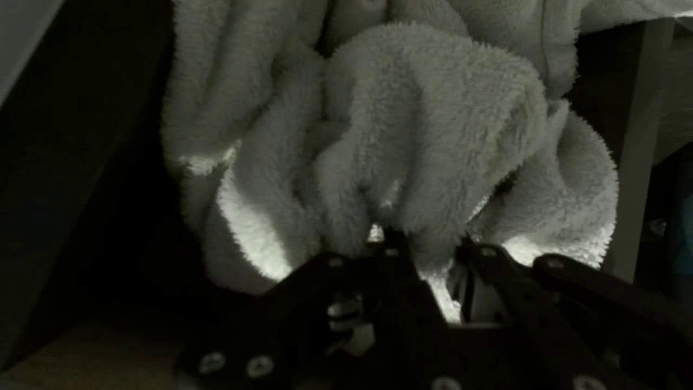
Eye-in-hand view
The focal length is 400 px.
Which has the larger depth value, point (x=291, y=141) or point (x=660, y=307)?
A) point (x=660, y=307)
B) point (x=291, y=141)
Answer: B
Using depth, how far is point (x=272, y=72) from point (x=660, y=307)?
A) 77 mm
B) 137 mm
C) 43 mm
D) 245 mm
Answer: B
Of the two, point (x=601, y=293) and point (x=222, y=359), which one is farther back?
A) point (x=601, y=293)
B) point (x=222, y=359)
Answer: A
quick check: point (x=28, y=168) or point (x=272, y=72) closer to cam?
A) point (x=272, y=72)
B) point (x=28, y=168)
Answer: B
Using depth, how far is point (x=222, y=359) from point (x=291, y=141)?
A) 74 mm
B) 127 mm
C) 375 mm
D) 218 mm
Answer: A
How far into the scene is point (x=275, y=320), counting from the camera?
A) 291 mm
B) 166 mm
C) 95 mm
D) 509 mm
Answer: C
